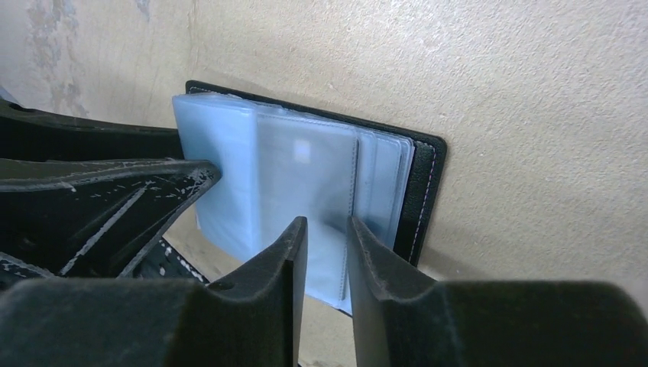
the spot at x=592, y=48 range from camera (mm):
95
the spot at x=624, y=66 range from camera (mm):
92
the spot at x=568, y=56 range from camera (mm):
99
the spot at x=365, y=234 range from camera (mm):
117
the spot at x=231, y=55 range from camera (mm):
176
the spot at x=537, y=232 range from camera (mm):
118
